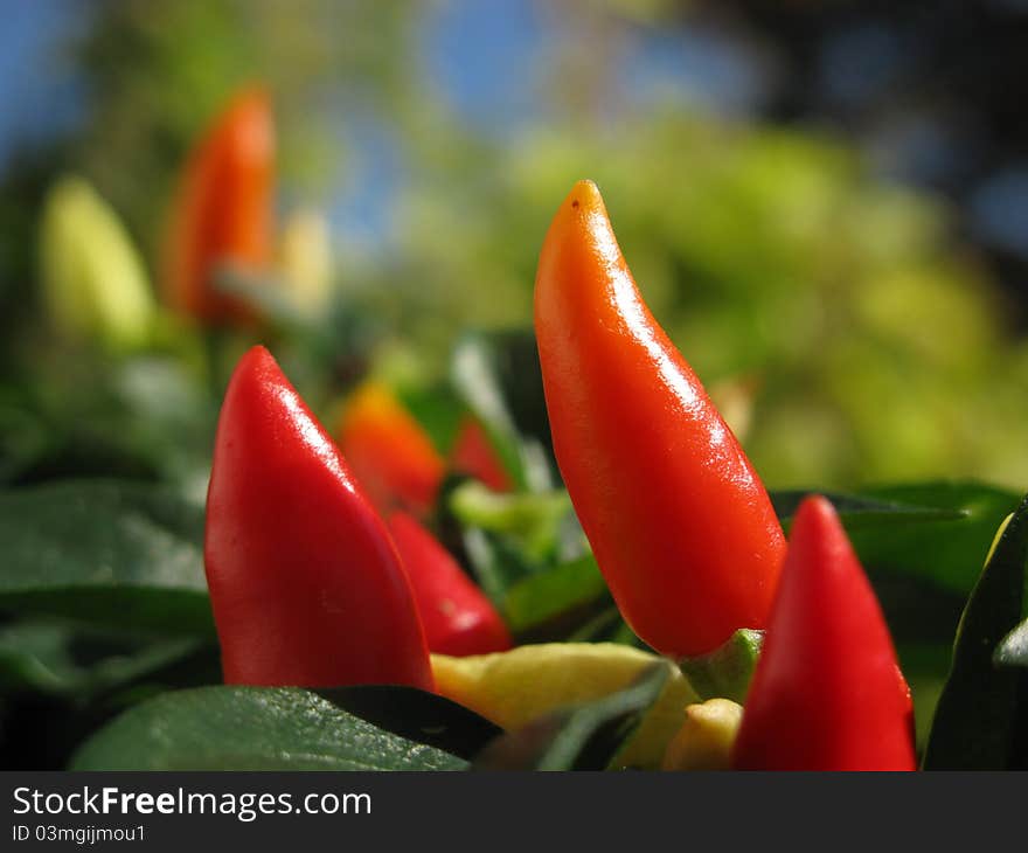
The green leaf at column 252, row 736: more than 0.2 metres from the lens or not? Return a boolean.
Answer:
false
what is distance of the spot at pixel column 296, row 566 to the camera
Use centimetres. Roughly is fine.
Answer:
16 centimetres
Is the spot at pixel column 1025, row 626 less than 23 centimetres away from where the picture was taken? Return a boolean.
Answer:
true
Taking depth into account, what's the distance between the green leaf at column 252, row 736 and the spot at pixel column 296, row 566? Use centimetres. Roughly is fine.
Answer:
2 centimetres
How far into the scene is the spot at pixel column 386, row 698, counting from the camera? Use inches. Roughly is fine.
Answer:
6 inches
